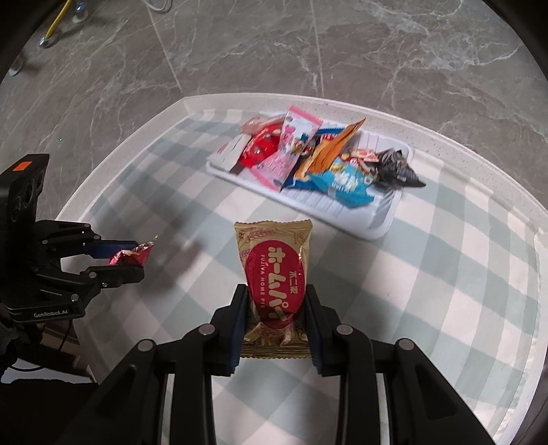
Input: what depth is the spot at (227, 265) at
Tell me briefly.
Output: I'd say 23.0cm.
Input: Can you tell me whether the spot at (365, 92) or the spot at (328, 316) is closer to the camera? Tell me briefly.
Output: The spot at (328, 316).
Input: Can you tell me whether the spot at (406, 326) or the spot at (232, 258) is closer to the camera? Tell me briefly.
Output: The spot at (406, 326), by the look of it.
Input: Guess how far the spot at (397, 176) is from the lens. Tell me briefly.
Output: About 17.8cm from the camera.
Input: How far is the spot at (429, 105) from me, looking through this camera? Tell me briefly.
Output: 19.6cm from the camera.
Input: Based on this photo, what's the distance between the spot at (406, 326) and the spot at (365, 92)? Tell me briefly.
Output: roughly 32.7cm
